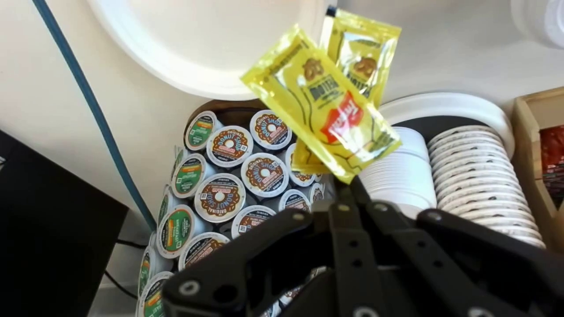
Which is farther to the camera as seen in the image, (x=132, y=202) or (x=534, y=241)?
(x=132, y=202)

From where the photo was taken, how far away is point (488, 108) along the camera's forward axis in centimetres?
37.4

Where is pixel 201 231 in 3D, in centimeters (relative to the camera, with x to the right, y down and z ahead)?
(-7.7, 6.7, 29.8)

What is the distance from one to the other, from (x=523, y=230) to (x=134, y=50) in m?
0.43

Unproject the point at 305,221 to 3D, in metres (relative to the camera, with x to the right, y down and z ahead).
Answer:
(0.008, 0.022, 0.118)

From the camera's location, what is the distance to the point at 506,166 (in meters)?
0.36

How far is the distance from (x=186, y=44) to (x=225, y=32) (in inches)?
1.87

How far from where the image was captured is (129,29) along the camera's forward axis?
0.33 metres

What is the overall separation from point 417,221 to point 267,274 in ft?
0.20

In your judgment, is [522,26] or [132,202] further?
[132,202]

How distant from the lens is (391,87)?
1.243 ft

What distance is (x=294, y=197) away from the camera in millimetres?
337

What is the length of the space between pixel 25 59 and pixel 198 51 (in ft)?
0.70

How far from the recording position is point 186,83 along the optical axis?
36.3 cm

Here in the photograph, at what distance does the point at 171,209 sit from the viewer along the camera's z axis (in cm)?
32.8

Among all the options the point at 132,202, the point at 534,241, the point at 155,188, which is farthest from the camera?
the point at 132,202

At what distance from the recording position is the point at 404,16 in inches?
12.27

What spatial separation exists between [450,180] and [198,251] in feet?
0.92

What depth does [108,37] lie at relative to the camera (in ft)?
1.16

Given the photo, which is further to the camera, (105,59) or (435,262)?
(105,59)

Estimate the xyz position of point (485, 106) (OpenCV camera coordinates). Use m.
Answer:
(0.232, -0.061, 0.373)

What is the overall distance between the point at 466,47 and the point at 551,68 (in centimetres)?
10.2

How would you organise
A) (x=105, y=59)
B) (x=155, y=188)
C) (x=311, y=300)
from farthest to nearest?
(x=155, y=188)
(x=105, y=59)
(x=311, y=300)
